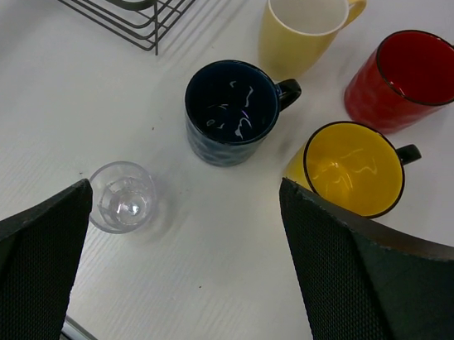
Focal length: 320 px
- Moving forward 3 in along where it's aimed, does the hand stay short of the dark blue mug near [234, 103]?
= Yes
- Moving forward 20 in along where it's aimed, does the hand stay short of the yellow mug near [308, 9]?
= No
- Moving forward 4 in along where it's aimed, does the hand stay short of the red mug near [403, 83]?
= Yes
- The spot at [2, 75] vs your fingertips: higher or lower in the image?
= Higher
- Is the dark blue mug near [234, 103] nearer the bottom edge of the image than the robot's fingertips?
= No
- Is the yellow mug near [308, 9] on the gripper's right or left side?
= right
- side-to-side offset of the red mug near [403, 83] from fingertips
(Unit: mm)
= right by 256
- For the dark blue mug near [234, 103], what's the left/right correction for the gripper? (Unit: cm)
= right by 5.5
